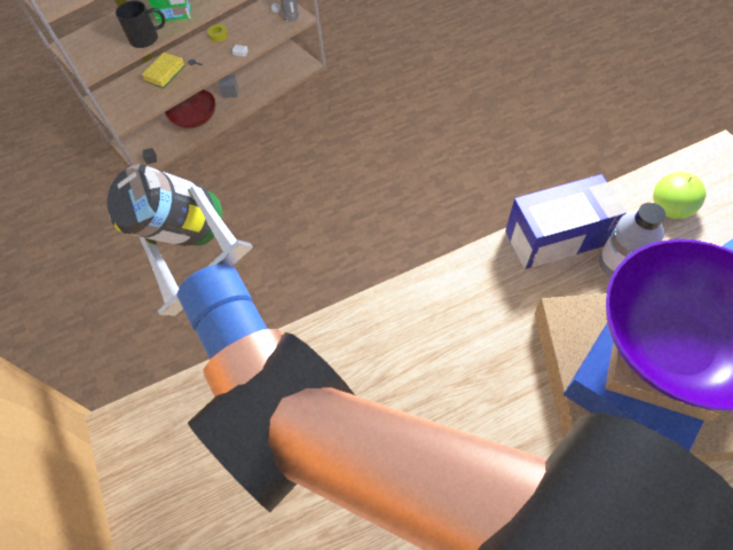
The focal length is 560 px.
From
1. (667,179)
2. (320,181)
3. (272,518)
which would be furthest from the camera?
(320,181)

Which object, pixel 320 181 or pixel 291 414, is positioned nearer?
pixel 291 414

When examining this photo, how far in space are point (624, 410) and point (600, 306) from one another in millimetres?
147

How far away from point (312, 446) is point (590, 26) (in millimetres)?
2170

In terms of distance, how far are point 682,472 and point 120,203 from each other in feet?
1.651

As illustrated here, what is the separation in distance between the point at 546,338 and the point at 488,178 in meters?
1.183

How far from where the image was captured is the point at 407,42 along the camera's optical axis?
210.6 cm

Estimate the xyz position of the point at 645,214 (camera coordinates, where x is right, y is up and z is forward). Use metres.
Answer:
(0.318, 0.069, 0.639)

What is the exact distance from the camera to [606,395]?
558 mm

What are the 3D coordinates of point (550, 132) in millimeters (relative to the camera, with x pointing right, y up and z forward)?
(606, 470, 1849)

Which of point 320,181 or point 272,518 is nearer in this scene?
point 272,518

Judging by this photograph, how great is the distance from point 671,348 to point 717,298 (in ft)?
0.234

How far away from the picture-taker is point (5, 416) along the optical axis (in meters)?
0.499

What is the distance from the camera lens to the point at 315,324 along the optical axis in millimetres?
714

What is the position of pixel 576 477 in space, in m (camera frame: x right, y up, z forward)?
(0.113, -0.109, 0.302)

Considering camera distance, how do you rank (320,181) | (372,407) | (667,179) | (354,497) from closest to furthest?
1. (354,497)
2. (372,407)
3. (667,179)
4. (320,181)

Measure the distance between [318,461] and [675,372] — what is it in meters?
0.357

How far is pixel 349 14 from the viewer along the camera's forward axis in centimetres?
220.8

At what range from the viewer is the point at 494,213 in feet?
5.574

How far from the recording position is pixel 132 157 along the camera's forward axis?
1.873 m

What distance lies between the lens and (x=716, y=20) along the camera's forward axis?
208.2 centimetres

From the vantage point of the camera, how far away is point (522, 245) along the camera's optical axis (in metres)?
0.721

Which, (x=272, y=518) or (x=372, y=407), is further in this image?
(x=272, y=518)
